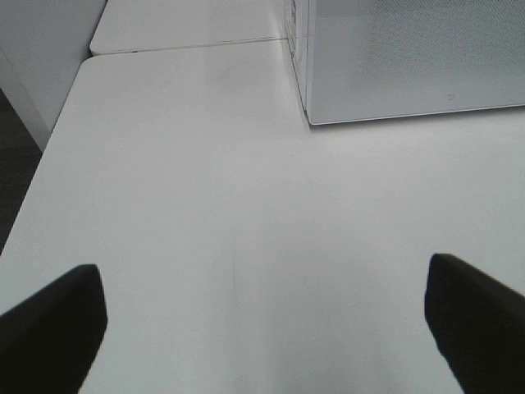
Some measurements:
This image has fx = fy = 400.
Given the gripper's current pointing direction, how far ahead of the fingertips is the microwave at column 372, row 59, in millimeters? Roughly is fine.
About 378 mm
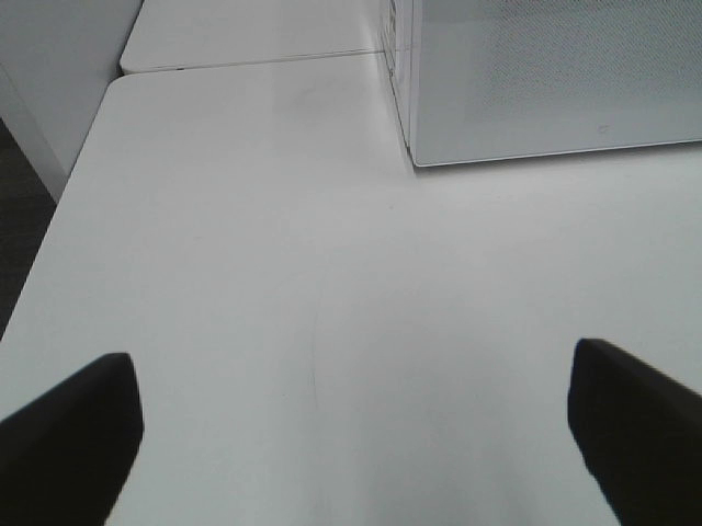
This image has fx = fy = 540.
Given the gripper's current pointing direction, how far ahead of the fingertips is the microwave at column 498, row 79, in millimeters? Roughly is fine.
About 378 mm
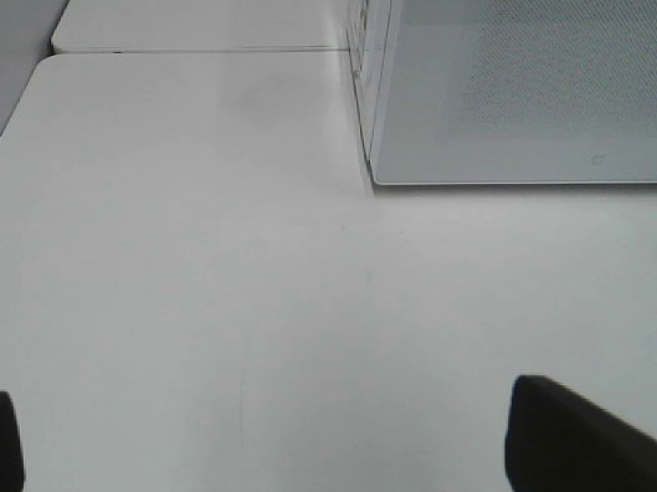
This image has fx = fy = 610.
Given the gripper's current pointing direction, how far ahead of the fingertips is the microwave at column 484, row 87, in millimeters? Roughly is fine.
About 365 mm
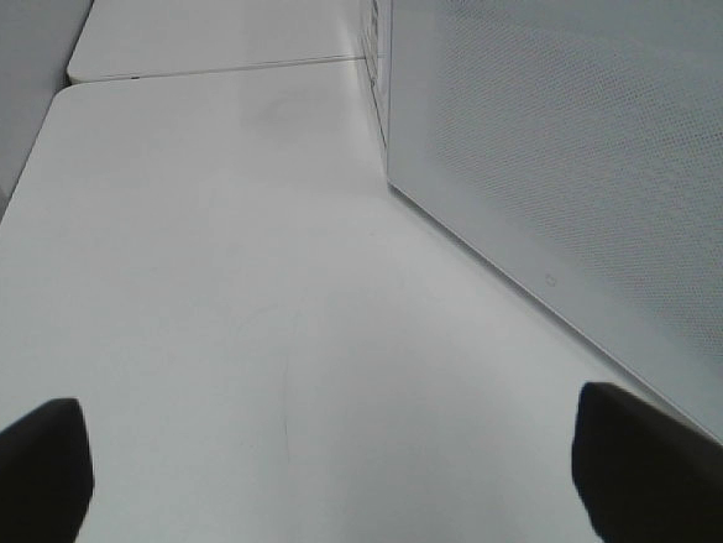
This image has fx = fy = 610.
Given the gripper's current pointing direction, how far ahead of the fingertips is the microwave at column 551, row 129, in millimeters? Roughly is fine.
About 260 mm
